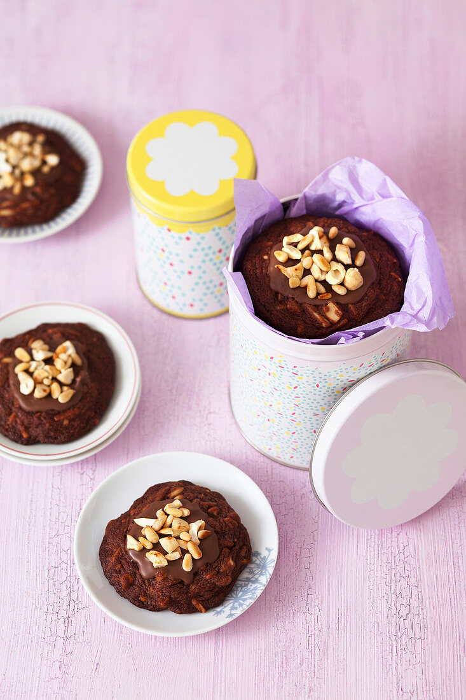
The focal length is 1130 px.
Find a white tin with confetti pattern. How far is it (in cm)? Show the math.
Pixel: (185, 208)
Opposite edges: (181, 315), (191, 110)
Size in the image = sqrt((191 - 181)**2 + (315 - 110)**2) = 205 px
Real size ~ 14.1 cm
Depth = focal length * real size / size in the image = 1130 * 14.1 / 205 = 77.7 cm
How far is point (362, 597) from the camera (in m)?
0.716
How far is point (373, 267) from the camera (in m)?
0.673
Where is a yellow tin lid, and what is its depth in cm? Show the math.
Pixel: (189, 165)
Opposite edges: (129, 179), (252, 148)
Size in the image = sqrt((252 - 129)**2 + (179 - 148)**2) = 127 px
Real size ~ 8.7 cm
Depth = focal length * real size / size in the image = 1130 * 8.7 / 127 = 77.4 cm
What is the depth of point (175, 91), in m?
0.941
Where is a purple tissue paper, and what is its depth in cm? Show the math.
Pixel: (366, 212)
Opposite edges: (236, 184), (447, 286)
Size in the image = sqrt((447 - 236)**2 + (286 - 184)**2) = 234 px
Real size ~ 14.4 cm
Depth = focal length * real size / size in the image = 1130 * 14.4 / 234 = 69.5 cm
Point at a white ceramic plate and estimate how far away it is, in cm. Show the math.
Pixel: (134, 489)
Opposite edges: (74, 547), (277, 531)
Size in the image = sqrt((277 - 74)**2 + (547 - 531)**2) = 204 px
Real size ~ 12.9 cm
Depth = focal length * real size / size in the image = 1130 * 12.9 / 204 = 71.5 cm
